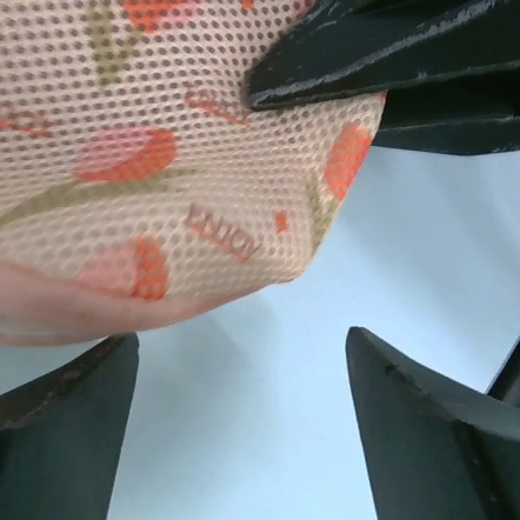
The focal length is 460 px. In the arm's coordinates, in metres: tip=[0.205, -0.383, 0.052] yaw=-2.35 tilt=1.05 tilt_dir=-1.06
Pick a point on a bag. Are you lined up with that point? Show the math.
Bag: pixel (101, 178)
Spot straight below the gripper: (196, 339)
Gap right in the image ~ -0.046 m
Gap up in the image ~ 0.044 m
Image right, in the arm's axes = (cos(yaw), sin(yaw)) = (cos(-2.35), sin(-2.35)) = (-0.703, -0.711)
Image up, in the arm's axes = (-sin(yaw), cos(yaw)) = (0.711, -0.703)
Move = gap right * image right + gap up * image up = -0.046 * (-0.703, -0.711) + 0.044 * (0.711, -0.703) = (0.064, 0.002) m
Goal = tip + move = (0.205, -0.383) + (0.064, 0.002) = (0.269, -0.381) m
Length of the move = sqrt(0.064**2 + 0.002**2) = 0.064 m
Lined up (within 0.02 m)? 0.064 >= 0.02, so no
